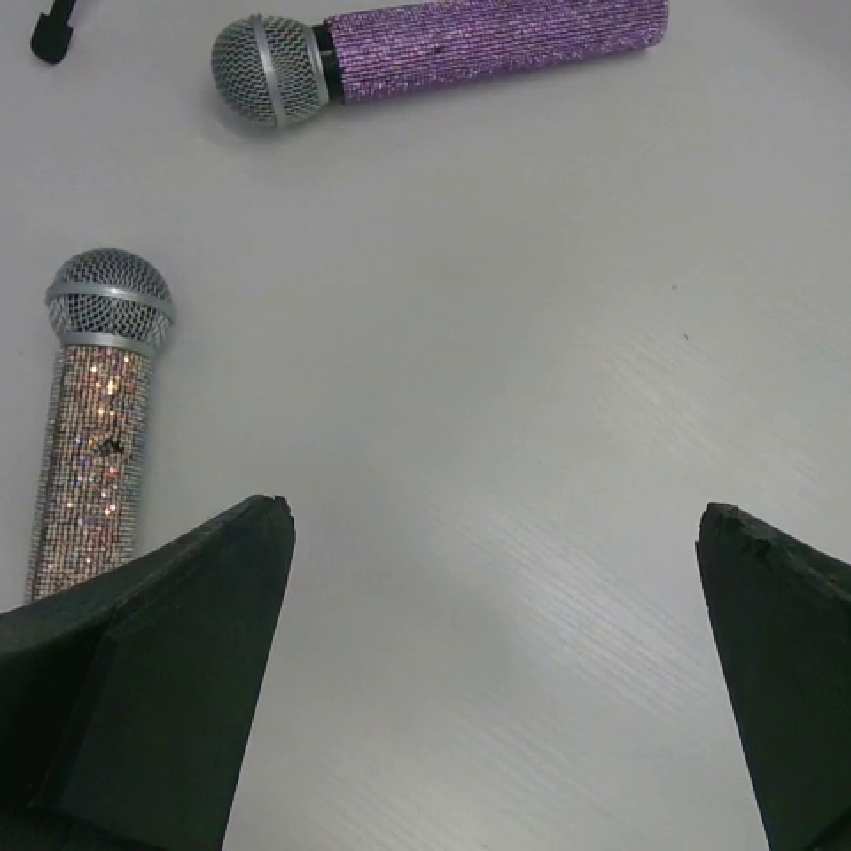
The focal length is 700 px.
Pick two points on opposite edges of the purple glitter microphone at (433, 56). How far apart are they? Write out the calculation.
Physical span ≈ 23.8 cm
Edge pixels: (215, 76), (662, 37)
Span in the image = √((662 - 215)² + (76 - 37)²) = 449 px
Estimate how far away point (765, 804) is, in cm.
11.2
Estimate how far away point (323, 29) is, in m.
0.337
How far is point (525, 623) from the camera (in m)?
0.331
